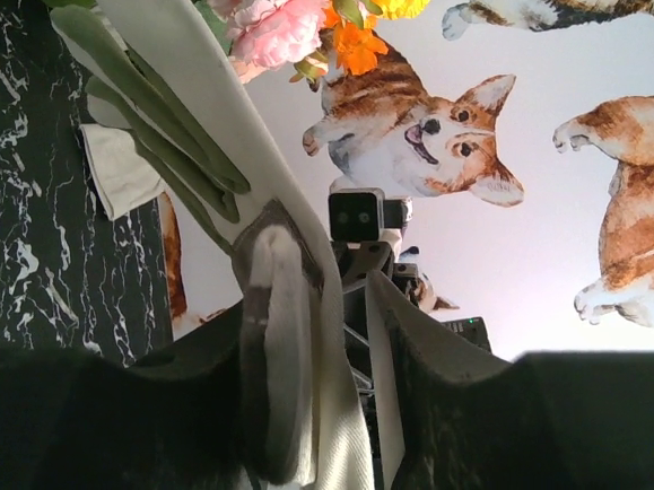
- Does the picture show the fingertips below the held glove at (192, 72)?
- Yes.
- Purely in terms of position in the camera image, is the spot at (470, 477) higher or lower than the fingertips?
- Lower.
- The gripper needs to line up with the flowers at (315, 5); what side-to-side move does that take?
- Left 1.0 cm.
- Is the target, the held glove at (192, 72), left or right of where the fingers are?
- Left.
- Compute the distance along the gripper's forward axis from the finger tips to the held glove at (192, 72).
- Approx. 1.2 cm.
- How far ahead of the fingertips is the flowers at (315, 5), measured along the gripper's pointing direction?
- Approx. 22.4 cm.
